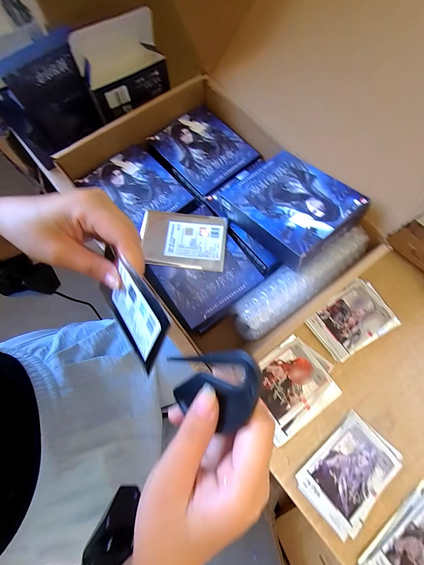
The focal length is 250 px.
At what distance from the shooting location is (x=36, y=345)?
0.433 metres

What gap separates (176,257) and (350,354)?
0.809 feet

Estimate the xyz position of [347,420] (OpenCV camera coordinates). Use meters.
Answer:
(0.160, 0.163, 0.297)

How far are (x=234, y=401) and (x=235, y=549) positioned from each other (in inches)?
42.35

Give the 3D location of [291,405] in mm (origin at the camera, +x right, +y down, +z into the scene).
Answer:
(94, 145, 297)

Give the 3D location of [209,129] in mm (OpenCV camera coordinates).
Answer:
(-4, -213, 350)

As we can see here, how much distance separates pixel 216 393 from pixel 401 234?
0.336m

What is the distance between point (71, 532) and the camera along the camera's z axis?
35.1 centimetres

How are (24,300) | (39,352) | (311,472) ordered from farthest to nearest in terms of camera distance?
(24,300)
(39,352)
(311,472)

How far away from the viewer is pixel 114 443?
1.378 ft

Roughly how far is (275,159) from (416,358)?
306 millimetres

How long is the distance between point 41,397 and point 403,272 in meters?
0.539

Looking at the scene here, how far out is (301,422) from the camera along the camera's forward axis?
295 millimetres

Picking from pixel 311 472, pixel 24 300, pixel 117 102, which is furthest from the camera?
pixel 24 300

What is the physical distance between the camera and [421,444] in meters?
0.293

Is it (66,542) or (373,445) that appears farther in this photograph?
(66,542)

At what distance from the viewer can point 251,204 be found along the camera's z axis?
0.885ft

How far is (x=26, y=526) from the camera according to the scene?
12.62 inches

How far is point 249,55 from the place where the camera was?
313 mm

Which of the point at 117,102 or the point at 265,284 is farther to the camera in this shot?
the point at 117,102

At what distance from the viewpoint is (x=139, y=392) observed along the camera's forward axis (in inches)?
18.12

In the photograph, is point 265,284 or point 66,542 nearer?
point 265,284

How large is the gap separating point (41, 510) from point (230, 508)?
36.2 centimetres
